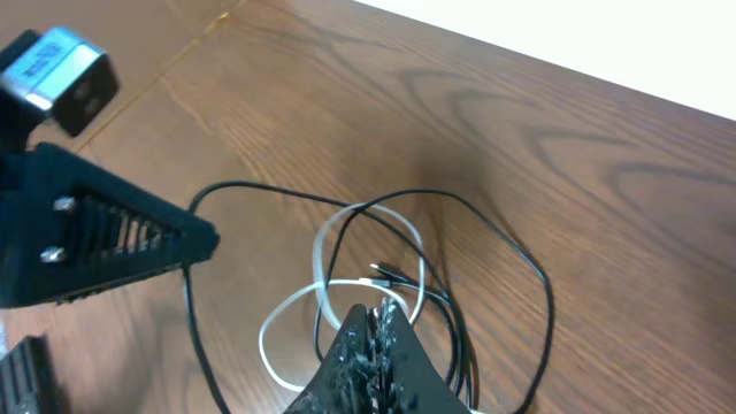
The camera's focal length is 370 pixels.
Q: between the surface at column 66, row 359 and the surface at column 451, row 335 which is further from camera
Options: the surface at column 66, row 359 | the surface at column 451, row 335
A: the surface at column 66, row 359
Q: Please give distance of the surface at column 648, row 246 from the surface at column 666, row 166.
Options: 2 in | 3 in
A: 3 in
Q: depth check: the surface at column 139, row 365 vs the surface at column 666, row 166, which is farther
Options: the surface at column 666, row 166 | the surface at column 139, row 365
A: the surface at column 139, row 365
Q: Check whether the distance from the camera to the surface at column 608, row 39 exceeds 20 in.
Options: Yes | No
A: No
Q: Tell me the distance from the camera to the surface at column 648, row 246.
Options: 27 in | 13 in
A: 13 in
